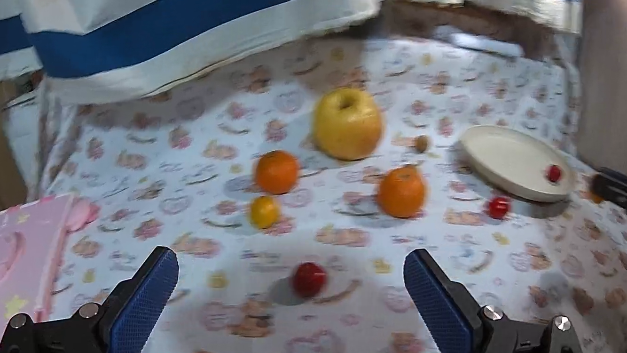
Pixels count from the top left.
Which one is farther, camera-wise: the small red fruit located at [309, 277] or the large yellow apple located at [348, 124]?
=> The large yellow apple
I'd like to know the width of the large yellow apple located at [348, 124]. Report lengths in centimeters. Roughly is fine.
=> 8 centimeters
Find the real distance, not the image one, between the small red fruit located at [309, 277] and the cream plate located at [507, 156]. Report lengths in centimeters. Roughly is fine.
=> 35 centimeters
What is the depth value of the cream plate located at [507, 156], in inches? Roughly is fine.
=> 13 inches
